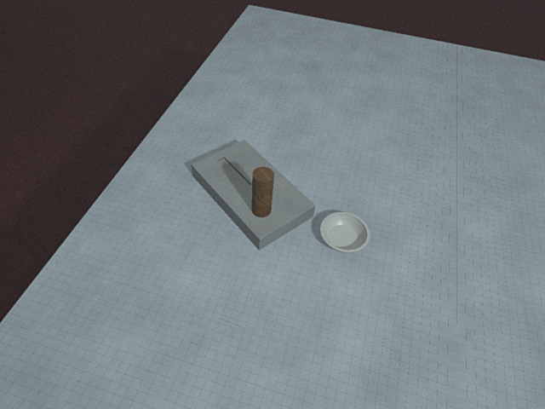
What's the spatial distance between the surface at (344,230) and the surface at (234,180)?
16.3 centimetres

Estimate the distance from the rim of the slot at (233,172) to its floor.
0.4 centimetres

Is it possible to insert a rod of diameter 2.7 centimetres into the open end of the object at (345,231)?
Yes

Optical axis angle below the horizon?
50 deg

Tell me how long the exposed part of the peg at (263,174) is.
6.5 centimetres

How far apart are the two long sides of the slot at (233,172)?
1.2 centimetres

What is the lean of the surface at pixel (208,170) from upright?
90 deg

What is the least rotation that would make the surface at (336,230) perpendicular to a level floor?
88 deg

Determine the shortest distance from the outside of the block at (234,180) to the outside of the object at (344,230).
1.9 centimetres

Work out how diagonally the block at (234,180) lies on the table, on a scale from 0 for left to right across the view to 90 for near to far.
52 deg

